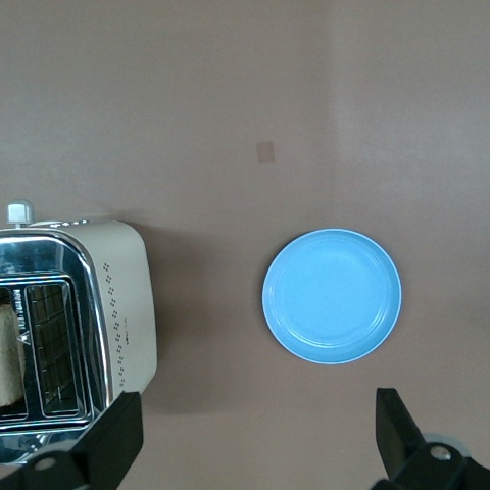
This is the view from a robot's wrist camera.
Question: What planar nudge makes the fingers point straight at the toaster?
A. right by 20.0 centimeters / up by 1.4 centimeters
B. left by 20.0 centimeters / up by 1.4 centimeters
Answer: B

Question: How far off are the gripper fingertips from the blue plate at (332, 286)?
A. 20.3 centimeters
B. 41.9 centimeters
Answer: B

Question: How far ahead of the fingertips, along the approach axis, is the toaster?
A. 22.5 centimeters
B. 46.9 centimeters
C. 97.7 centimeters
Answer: A

